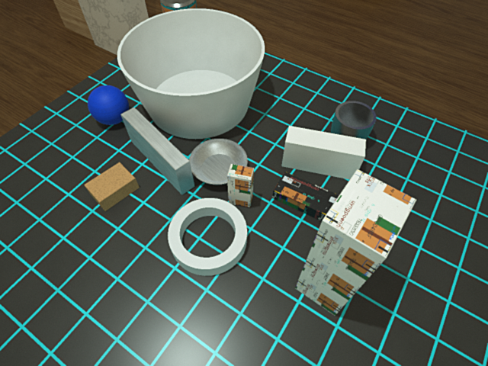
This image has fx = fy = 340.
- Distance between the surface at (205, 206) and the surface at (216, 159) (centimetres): 10
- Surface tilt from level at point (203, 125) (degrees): 77
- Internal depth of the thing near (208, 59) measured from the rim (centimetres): 11
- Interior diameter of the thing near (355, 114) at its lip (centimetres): 6
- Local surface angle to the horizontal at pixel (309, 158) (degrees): 90
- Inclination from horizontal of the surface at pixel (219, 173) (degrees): 0
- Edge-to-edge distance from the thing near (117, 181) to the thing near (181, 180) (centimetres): 4
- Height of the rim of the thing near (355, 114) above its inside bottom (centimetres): 6
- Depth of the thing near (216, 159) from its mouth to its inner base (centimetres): 2
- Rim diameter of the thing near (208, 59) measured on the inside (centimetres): 23
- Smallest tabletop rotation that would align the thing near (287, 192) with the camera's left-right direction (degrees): 30
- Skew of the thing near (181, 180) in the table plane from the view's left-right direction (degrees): 48
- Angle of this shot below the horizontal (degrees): 55
